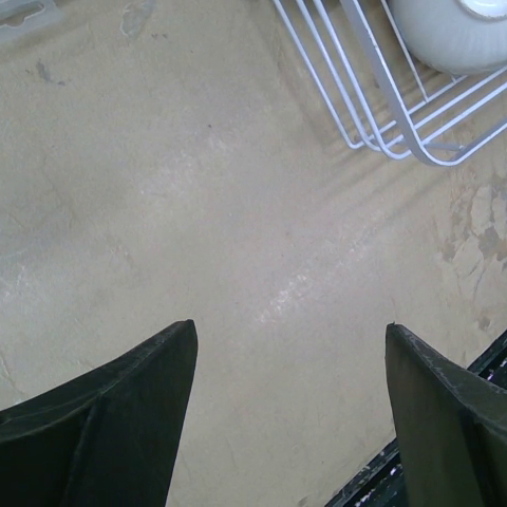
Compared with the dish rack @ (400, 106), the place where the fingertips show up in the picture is lower.
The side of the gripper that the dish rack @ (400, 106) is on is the right.
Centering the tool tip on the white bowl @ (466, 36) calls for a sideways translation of 0.103 m to the right.
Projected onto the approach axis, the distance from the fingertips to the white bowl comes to 0.210 m.
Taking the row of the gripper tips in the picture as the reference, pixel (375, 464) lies below it.
